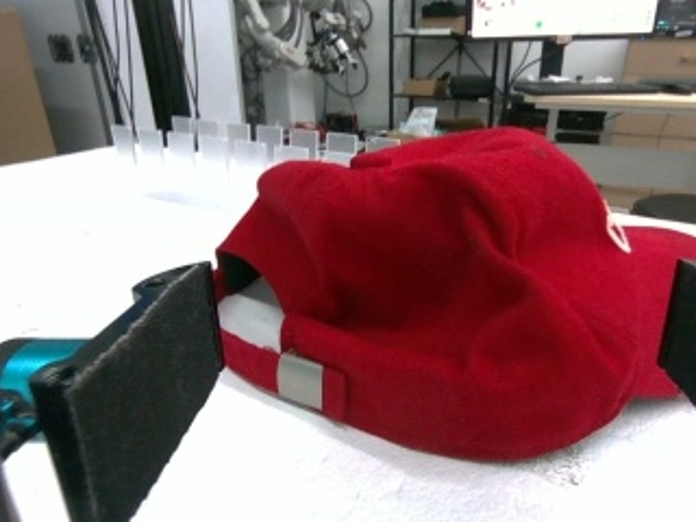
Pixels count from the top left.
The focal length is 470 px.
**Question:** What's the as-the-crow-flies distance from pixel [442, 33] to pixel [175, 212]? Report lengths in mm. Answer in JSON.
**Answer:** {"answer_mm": 2938}

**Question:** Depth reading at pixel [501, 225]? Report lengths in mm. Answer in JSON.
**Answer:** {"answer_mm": 150}

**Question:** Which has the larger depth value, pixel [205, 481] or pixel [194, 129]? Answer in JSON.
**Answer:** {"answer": "pixel [194, 129]"}

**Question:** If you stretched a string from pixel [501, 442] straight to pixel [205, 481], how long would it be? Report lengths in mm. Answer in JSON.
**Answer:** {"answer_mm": 100}

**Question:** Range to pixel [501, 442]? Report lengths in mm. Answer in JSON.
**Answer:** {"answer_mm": 155}

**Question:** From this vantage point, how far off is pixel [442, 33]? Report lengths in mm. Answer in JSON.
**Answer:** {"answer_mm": 2906}

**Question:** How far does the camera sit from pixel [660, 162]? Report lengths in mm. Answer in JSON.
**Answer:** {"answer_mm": 1621}

